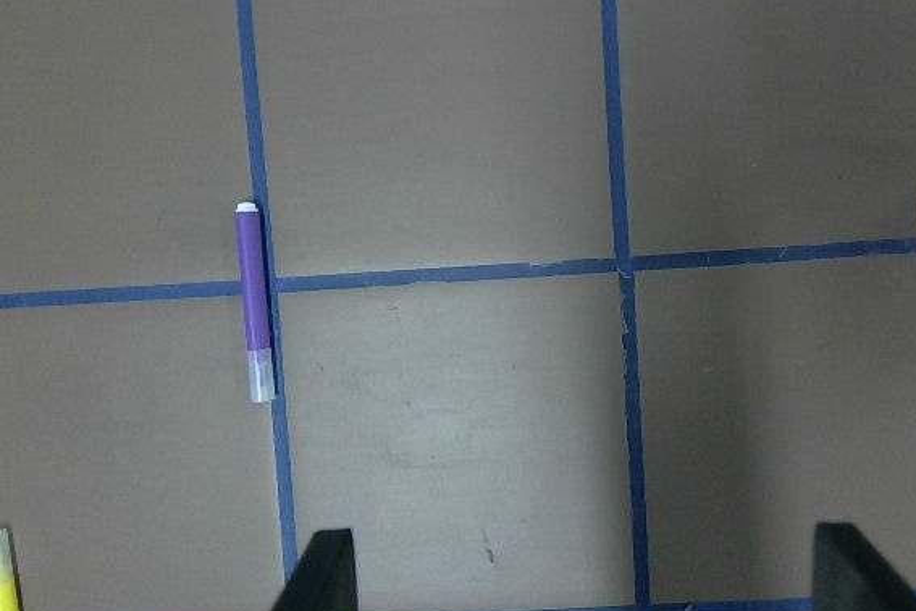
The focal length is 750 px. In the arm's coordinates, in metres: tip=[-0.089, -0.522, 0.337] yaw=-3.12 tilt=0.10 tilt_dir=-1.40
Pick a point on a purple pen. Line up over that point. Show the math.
Purple pen: at (249, 225)
Going straight down, the gripper lands at: (552, 350)
Gap right in the image ≈ -0.198 m
Gap up in the image ≈ 0.089 m
Image right, in the arm's axes = (cos(yaw), sin(yaw)) = (cos(-3.12), sin(-3.12)) = (-1.000, -0.022)
Image up, in the arm's axes = (-sin(yaw), cos(yaw)) = (0.022, -1.000)
Move = gap right · image right + gap up · image up = -0.198 · (-1.000, -0.022) + 0.089 · (0.022, -1.000) = (0.200, -0.085) m
Target = tip + move = (-0.089, -0.522) + (0.200, -0.085) = (0.111, -0.607) m
Length of the move = √(0.200² + (-0.085)²) = 0.217 m
Lined up before moving (within 0.02 m)? 0.217 ≥ 0.02, so no
